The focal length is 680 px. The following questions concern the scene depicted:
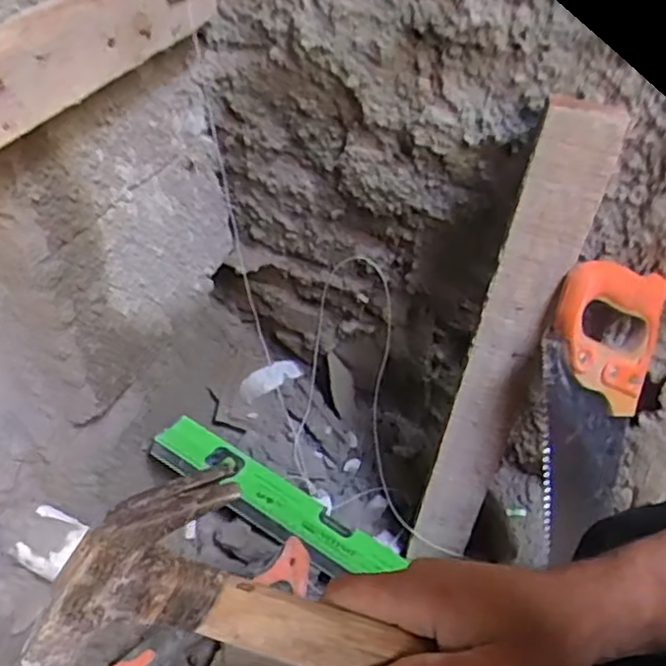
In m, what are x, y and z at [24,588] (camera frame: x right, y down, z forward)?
(-0.311, 0.258, 0.686)

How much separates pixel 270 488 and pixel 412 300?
263mm

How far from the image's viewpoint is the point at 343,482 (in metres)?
0.839

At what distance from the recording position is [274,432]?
2.904ft

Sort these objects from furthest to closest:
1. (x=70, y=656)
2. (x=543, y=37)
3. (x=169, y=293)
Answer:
1. (x=169, y=293)
2. (x=543, y=37)
3. (x=70, y=656)

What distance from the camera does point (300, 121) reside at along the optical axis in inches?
26.34

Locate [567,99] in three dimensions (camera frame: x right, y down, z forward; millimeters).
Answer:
(175, -174, 506)

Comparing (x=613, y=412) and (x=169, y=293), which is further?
(x=169, y=293)

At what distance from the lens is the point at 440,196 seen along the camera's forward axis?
25.10 inches

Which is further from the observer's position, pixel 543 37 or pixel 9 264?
pixel 9 264

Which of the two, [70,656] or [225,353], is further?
[225,353]

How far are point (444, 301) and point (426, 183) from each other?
143 millimetres

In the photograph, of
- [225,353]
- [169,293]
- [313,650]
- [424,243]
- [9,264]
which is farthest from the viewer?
[225,353]

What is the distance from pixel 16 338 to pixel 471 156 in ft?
1.454

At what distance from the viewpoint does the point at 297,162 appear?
0.711 metres

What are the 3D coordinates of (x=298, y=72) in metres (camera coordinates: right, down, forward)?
(-0.032, -0.241, 0.629)

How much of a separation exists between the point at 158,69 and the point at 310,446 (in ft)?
1.550

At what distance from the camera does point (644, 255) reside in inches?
22.71

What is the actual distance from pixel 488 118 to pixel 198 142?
1.002 feet

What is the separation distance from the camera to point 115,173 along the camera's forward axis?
24.40 inches

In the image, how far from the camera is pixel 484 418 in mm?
634

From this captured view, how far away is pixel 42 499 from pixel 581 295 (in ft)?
1.872

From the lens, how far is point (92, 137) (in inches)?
22.74
